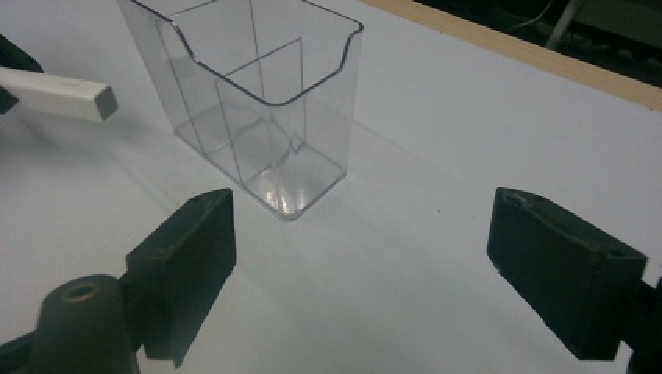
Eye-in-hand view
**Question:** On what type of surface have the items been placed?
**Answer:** A flat, whitish surface

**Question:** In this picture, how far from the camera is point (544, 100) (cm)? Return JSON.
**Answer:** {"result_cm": 29.5}

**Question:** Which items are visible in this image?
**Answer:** Clear divided container, white bar, dark gripper jaws

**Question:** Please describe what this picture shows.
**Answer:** The open jaws of a dark gripper are seen in front of a clear plastic container with internal dividers, with a white bar held by another dark object at the left.

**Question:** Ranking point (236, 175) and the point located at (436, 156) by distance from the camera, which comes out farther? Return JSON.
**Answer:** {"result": "point located at (436, 156)"}

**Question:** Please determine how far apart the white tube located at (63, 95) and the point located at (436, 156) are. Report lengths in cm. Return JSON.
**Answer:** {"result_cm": 24.5}

